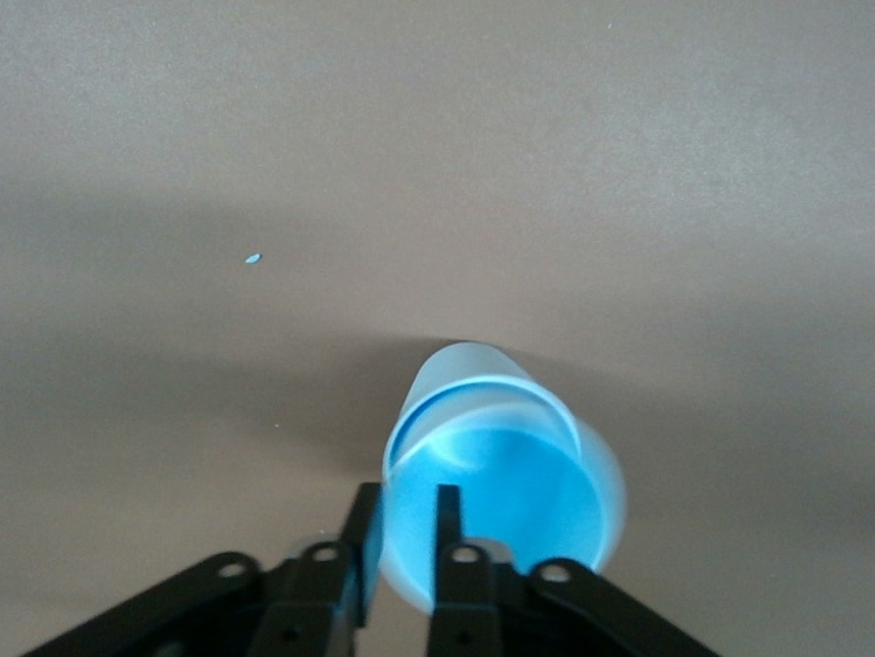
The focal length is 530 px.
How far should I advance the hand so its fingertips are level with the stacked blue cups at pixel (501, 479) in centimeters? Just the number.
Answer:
6.1
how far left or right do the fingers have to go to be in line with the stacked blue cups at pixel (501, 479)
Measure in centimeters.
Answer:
right: 3.5
